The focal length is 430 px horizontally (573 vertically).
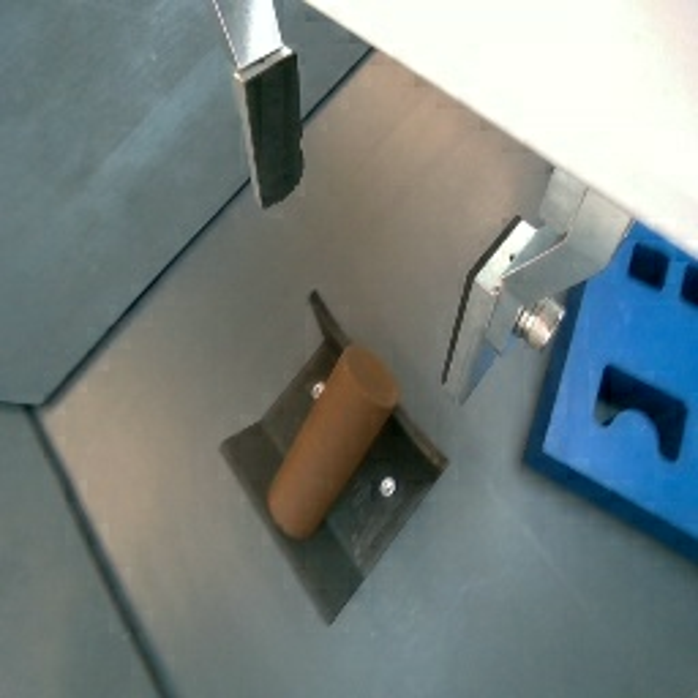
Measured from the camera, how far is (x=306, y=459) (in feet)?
0.873

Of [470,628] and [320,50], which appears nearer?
[470,628]

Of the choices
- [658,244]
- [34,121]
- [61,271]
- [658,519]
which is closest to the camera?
[658,519]

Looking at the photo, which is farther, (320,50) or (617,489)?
(320,50)

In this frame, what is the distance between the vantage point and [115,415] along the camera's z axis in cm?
36.0

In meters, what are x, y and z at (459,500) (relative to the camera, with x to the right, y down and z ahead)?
(0.087, 0.084, 0.312)

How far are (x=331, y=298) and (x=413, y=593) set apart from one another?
7.21 inches

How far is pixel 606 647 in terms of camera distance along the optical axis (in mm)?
279

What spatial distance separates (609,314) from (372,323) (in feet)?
0.553

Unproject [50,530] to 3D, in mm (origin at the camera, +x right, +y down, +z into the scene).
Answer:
(-223, 104, 323)

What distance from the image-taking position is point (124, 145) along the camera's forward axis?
1.151 ft

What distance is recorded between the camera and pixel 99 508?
0.344 m

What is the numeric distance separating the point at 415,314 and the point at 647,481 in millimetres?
176

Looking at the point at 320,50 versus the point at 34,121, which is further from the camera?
the point at 320,50

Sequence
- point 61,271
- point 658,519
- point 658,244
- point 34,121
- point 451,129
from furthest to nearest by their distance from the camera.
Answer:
point 451,129 > point 61,271 > point 34,121 > point 658,244 > point 658,519

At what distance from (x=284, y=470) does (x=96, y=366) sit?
0.207m

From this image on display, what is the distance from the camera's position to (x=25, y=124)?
1.061ft

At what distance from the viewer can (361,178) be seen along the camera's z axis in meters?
0.385

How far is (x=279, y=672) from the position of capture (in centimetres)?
30.0

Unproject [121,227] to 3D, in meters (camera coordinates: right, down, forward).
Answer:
(-0.188, -0.078, 0.362)

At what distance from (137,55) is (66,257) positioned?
137 millimetres

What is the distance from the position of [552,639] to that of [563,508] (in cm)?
6.6

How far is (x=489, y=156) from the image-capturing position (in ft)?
1.230
